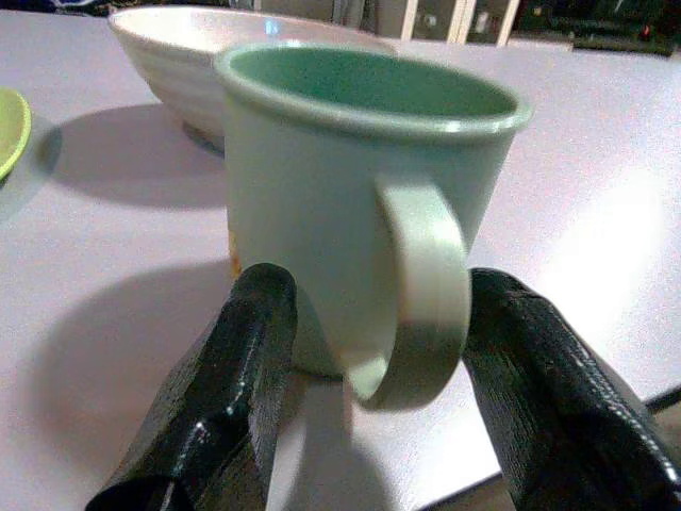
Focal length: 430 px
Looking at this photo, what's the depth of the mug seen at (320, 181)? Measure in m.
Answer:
From the lens, the mug seen at (320, 181) is about 0.092 meters away.
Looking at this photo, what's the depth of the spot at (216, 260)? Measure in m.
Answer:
From the lens, the spot at (216, 260) is about 0.166 meters away.
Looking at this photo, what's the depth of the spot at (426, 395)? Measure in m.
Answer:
From the lens, the spot at (426, 395) is about 0.084 meters away.
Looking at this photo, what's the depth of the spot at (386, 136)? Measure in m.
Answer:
From the lens, the spot at (386, 136) is about 0.086 meters away.
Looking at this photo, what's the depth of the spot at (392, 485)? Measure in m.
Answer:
From the lens, the spot at (392, 485) is about 0.104 meters away.
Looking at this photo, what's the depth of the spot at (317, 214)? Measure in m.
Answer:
From the lens, the spot at (317, 214) is about 0.096 meters away.
